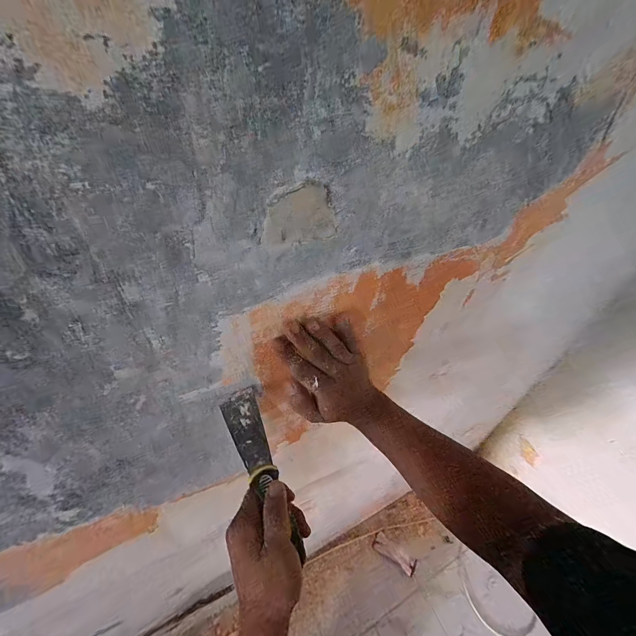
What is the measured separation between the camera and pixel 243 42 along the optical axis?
0.147 m

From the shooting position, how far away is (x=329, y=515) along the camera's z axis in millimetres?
1242

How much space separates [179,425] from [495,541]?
1.212ft

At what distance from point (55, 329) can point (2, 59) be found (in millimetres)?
141

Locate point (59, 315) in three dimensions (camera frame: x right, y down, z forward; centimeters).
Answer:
(-16.4, -0.2, 19.1)

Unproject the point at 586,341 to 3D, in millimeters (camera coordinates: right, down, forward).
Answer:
(572, 50, 640)

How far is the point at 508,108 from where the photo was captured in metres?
0.246

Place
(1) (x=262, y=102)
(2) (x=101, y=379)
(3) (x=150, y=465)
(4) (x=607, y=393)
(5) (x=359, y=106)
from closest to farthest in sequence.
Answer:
(1) (x=262, y=102)
(5) (x=359, y=106)
(2) (x=101, y=379)
(3) (x=150, y=465)
(4) (x=607, y=393)

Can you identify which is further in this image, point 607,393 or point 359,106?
point 607,393

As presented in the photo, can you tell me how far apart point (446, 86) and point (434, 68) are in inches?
0.69

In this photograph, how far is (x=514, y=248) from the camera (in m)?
0.404

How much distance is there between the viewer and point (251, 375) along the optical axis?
31.8 cm

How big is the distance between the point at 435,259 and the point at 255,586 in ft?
1.235

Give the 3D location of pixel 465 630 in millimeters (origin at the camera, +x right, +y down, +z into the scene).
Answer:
(516, 1092, 1052)

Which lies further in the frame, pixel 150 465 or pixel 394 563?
pixel 394 563

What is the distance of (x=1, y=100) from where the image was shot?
0.124 metres

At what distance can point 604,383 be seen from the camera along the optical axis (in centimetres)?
68.9

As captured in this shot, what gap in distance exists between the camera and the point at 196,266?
0.212 meters

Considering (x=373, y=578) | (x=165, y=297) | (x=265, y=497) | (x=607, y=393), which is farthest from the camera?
(x=373, y=578)

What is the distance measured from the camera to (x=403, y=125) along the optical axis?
0.703 feet

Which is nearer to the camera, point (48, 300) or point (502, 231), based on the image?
point (48, 300)

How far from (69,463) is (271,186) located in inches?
12.26

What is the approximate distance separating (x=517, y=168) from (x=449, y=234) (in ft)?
0.284
